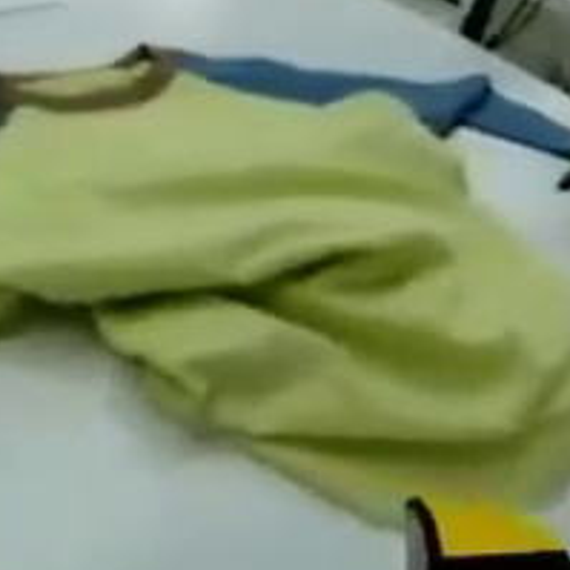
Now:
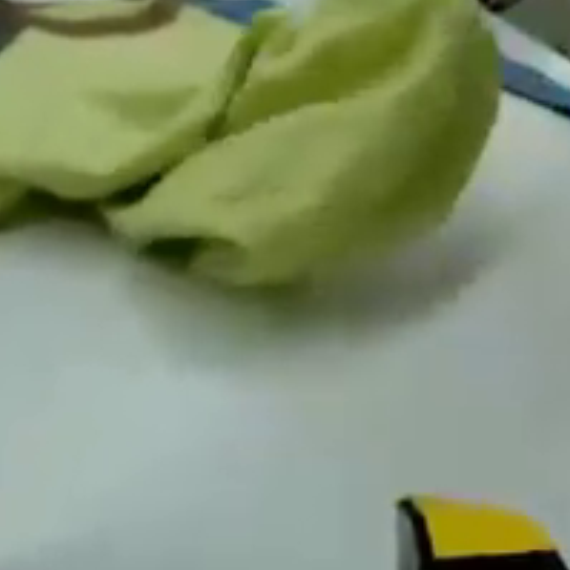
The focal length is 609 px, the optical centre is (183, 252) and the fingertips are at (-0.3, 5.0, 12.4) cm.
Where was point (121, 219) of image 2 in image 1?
[116, 325]
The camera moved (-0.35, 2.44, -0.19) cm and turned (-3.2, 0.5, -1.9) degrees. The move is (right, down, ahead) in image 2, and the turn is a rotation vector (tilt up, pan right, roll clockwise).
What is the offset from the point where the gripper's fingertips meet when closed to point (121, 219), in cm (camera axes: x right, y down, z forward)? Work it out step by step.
In image 1: (116, 325)
Lens distortion: small
Corrected for the turn = (116, 325) rotated by (3.2, -0.5, 1.9) degrees = (109, 288)
Disparity in y = 288 - 219 = 69 px
Pixels from centre = 288 - 252 = 36 px
Depth = (focal length × move down - pixels from centre × move ahead) / disparity = (609 × 2.44 - 36 × (-0.19)) / 69 = (1485.96 - (-6.84)) / 69 = 1492.8 / 69 = 21.6 cm
Right of the camera = (x - centre x) × depth / focal length = (121 - 183) × 21.6 / 609 = -2.2 cm
Down from the camera = (y - centre y) × depth / focal length = (219 - 252) × 21.6 / 609 = -1.2 cm
Offset = (right, down, depth) - fingertips = (-2.2, -1.2, 21.6) - (-0.3, 5.0, 12.4) = (-1.9, -6.2, 9.2) cm
Would the fingertips close on that exact spot? no
